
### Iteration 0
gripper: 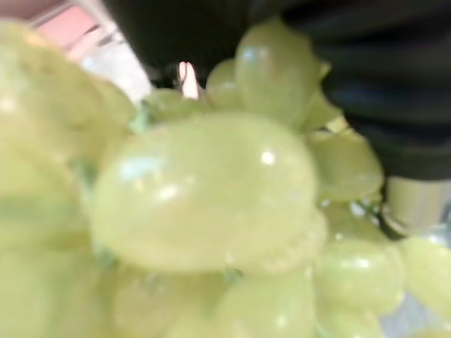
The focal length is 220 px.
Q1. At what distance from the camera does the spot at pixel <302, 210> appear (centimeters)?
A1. approx. 5.7 cm

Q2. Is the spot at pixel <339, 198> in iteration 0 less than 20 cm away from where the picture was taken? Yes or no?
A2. yes

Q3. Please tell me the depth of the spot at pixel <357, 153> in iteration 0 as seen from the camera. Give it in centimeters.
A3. approx. 6.6 cm


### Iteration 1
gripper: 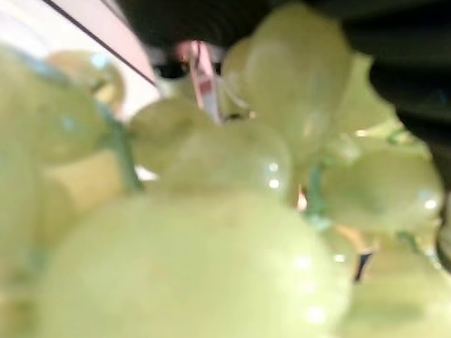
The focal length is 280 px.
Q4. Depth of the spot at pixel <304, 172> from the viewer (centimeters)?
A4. approx. 6.5 cm

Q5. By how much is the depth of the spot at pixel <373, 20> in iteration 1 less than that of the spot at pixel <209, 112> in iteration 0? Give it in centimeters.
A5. 3.0 cm

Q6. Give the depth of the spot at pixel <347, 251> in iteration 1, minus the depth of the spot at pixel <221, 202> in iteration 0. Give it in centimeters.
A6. 2.4 cm

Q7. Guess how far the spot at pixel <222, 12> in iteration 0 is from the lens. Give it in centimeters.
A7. approx. 5.9 cm

